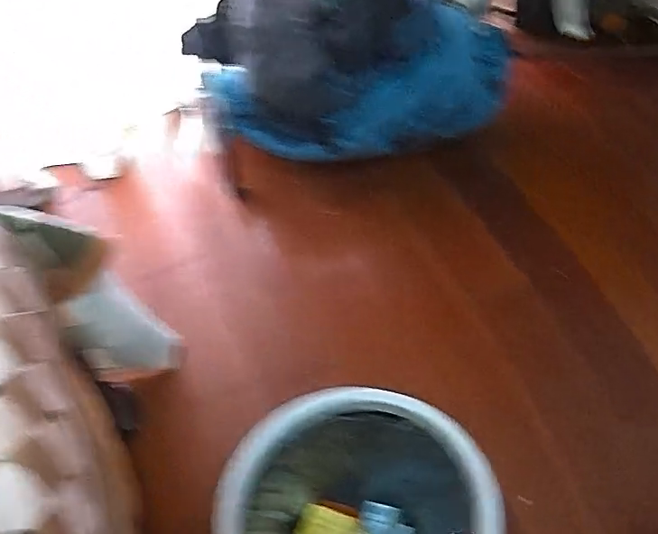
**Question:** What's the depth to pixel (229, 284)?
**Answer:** 92.9 cm.

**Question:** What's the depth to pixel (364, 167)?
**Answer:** 109.4 cm.

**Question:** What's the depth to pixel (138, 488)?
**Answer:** 71.2 cm.

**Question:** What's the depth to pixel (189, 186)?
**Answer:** 108.3 cm.

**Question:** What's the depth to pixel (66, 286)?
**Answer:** 61.3 cm.

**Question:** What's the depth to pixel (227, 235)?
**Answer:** 99.8 cm.

